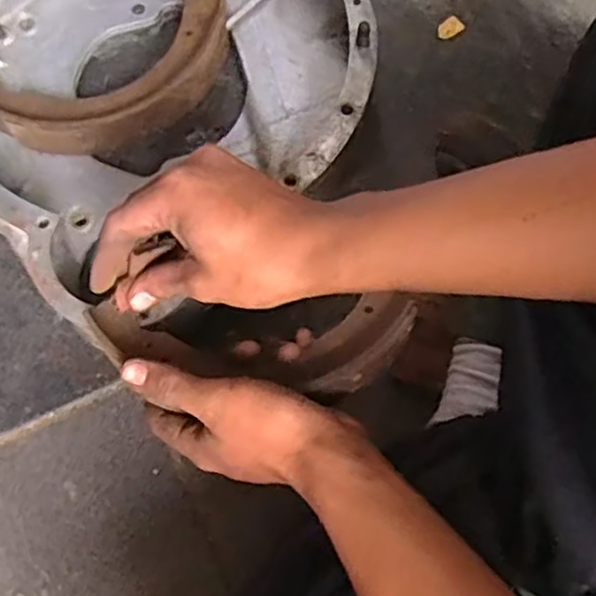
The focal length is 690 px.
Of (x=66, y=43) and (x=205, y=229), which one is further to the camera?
(x=66, y=43)

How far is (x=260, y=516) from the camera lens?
50.4 centimetres

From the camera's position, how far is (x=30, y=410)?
0.513m

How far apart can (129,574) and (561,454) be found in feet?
1.007

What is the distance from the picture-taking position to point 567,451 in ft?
1.252

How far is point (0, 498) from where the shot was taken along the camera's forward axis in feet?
1.622

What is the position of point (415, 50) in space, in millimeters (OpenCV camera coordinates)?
(102, -215, 620)

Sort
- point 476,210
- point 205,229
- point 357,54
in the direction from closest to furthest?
point 476,210 → point 205,229 → point 357,54

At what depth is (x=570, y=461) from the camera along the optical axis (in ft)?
1.250

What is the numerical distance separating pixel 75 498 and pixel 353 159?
0.363 meters

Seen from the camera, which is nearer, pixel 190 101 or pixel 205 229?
pixel 205 229

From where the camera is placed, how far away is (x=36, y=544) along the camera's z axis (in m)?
0.487

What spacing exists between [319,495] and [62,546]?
0.772ft

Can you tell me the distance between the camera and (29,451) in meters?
0.505

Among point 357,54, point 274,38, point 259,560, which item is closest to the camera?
point 259,560

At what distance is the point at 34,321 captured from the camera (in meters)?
0.538

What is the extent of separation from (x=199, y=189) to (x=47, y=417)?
24.9cm

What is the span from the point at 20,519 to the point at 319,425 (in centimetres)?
25.8

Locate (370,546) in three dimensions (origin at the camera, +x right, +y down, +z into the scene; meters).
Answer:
(0.036, 0.121, 0.331)

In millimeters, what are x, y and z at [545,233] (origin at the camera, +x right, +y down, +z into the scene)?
(114, -30, 322)

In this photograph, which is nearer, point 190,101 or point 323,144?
point 323,144

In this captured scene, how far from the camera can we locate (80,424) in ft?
1.688

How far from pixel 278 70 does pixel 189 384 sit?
0.312 meters
